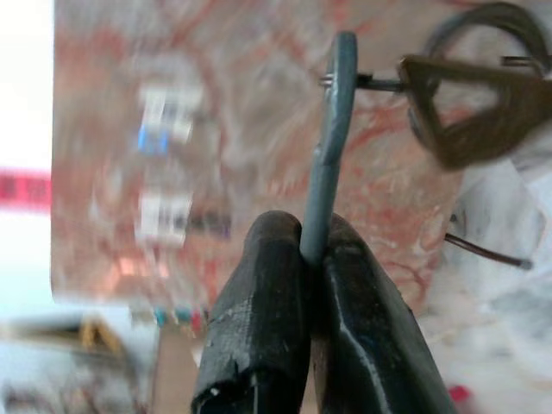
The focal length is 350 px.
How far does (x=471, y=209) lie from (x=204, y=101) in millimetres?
685

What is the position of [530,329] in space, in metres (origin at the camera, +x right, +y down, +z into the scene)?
(0.625, 0.315, 0.851)

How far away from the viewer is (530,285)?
851mm

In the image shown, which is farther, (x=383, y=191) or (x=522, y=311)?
(x=522, y=311)

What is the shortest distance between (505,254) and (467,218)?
0.138m

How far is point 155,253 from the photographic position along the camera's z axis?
25.52 inches

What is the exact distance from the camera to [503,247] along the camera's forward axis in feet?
2.808

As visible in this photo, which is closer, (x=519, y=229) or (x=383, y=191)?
(x=383, y=191)

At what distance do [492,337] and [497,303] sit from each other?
0.296 ft

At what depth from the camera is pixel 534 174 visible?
822 millimetres

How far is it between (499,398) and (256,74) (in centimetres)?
96.9

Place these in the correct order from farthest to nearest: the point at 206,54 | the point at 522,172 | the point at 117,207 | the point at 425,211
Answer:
the point at 522,172
the point at 425,211
the point at 117,207
the point at 206,54

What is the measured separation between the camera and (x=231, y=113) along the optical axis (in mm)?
556

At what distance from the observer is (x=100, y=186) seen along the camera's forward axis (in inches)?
23.40

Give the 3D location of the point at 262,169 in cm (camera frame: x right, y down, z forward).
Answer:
(-2.7, -5.7, 59.1)

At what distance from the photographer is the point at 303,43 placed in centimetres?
52.1

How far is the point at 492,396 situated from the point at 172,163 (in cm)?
95.8

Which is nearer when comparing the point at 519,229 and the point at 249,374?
the point at 249,374

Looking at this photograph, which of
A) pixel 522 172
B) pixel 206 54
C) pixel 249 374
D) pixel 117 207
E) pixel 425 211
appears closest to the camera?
pixel 249 374

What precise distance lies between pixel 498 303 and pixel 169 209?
837 mm

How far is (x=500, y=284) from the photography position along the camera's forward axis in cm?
86.9

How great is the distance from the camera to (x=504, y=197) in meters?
0.839

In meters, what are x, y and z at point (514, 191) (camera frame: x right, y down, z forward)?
(0.576, -0.026, 0.835)
